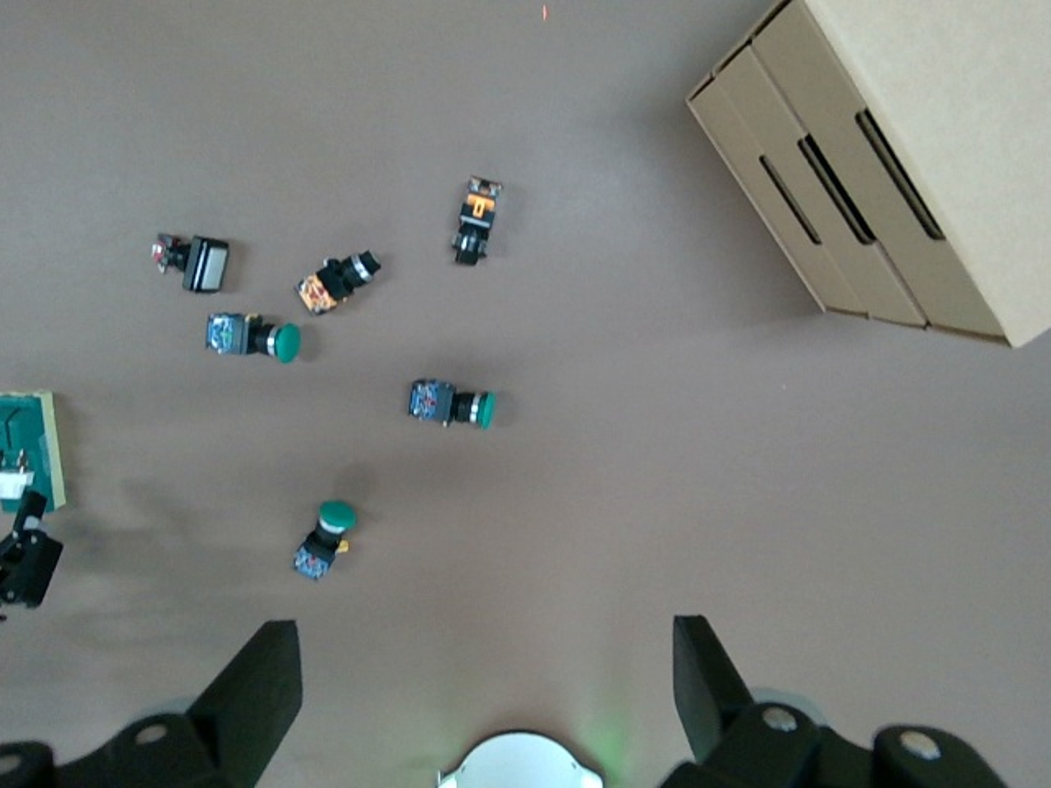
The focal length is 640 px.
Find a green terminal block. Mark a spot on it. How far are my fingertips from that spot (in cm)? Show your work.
Where the fingertips would meet: pixel (487, 627), depth ≈ 16.4 cm
Green terminal block: pixel (30, 463), depth ≈ 61.2 cm
Ahead = object depth - fingertip depth = 61.2 - 16.4 = 44.8 cm
Right of the fingertips ≈ -47.5 cm
Down from the fingertips ≈ 0.6 cm
Distance = √(ahead² + right² + down²) = √(44.8² + (-47.5)² + 0.6²) = 65.3 cm
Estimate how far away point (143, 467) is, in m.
0.648
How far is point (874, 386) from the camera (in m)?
0.630
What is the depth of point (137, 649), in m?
0.694
